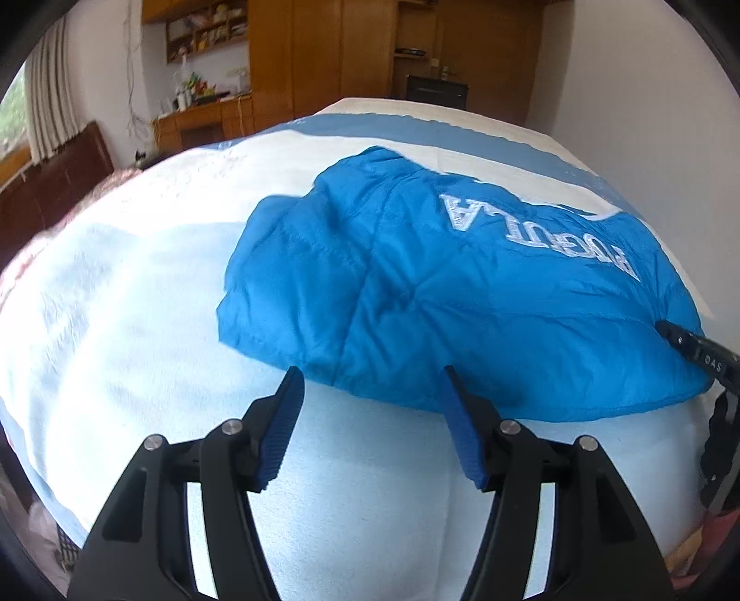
dist the bed at (139, 296) to the cluttered desk at (199, 116): 255 centimetres.
the bed at (139, 296)/the cluttered desk at (199, 116) farther from lens: The cluttered desk.
more remote of the spot at (391, 413) and the spot at (346, 353): The spot at (391, 413).
range to the bright blue padded jacket at (463, 296): 16 centimetres.
